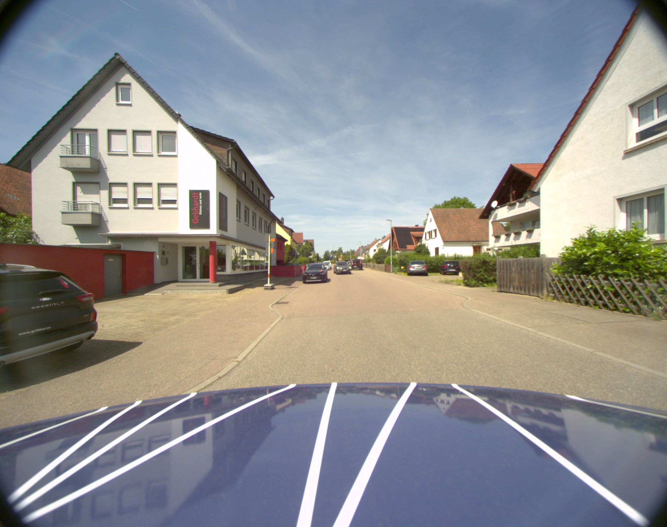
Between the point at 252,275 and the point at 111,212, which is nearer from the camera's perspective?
the point at 111,212

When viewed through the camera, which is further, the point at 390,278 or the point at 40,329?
the point at 390,278

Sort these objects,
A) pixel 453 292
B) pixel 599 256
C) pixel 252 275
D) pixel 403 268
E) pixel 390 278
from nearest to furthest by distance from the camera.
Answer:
pixel 599 256, pixel 453 292, pixel 252 275, pixel 390 278, pixel 403 268

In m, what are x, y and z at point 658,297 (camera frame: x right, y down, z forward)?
(7.35, 0.71, 5.32)

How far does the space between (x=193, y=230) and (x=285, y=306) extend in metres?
6.92

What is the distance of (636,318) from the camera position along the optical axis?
5305mm

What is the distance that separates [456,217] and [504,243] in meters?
12.5

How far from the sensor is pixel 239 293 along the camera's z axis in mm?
12418

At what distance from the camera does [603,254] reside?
6.03 metres

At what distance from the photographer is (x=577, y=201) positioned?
833 cm

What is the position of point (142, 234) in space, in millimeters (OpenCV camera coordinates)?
(-10112, -1659, 12311)

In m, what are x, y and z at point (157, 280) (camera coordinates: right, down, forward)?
(-9.38, 0.78, 12.41)

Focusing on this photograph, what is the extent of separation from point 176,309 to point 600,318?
42.5 feet

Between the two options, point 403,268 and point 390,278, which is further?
point 403,268

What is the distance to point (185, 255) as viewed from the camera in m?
14.7

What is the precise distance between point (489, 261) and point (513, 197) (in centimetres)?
1484

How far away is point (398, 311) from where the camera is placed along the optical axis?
7.69 metres

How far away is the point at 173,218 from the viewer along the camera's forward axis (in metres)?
12.4

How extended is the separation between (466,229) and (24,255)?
126 ft

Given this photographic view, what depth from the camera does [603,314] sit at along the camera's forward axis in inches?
235

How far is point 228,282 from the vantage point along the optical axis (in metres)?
14.3

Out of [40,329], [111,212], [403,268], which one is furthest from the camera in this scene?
[403,268]

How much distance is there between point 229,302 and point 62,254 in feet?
19.5
